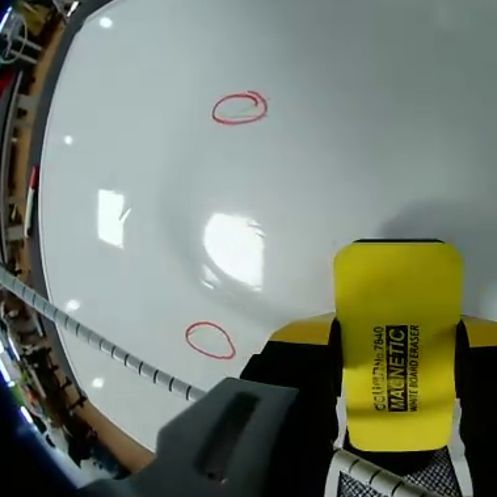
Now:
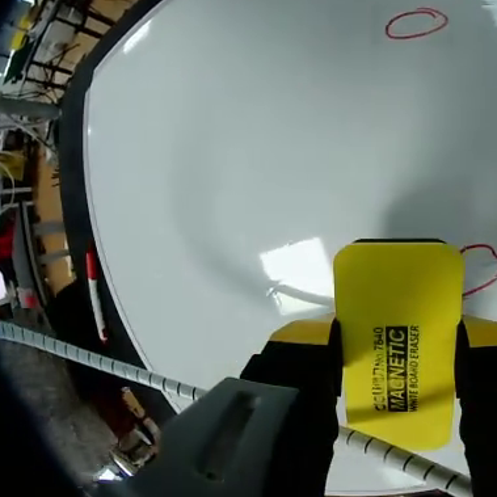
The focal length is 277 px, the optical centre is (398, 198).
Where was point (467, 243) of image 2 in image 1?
[210, 320]
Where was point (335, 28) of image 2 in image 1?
[185, 92]
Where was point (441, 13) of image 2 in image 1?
[262, 104]
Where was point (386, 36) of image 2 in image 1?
[209, 115]
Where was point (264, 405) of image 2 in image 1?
on the gripper
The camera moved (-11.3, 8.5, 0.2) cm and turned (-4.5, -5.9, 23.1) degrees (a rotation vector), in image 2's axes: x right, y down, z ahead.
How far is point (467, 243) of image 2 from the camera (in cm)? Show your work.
Match in image 1: (210, 320)
Lens distortion: too large to triangulate
Depth by eye ≈ 15.9 cm
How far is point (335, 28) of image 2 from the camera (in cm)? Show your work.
Match in image 1: (185, 92)
Lens distortion: too large to triangulate
Depth by eye ≈ 15.0 cm
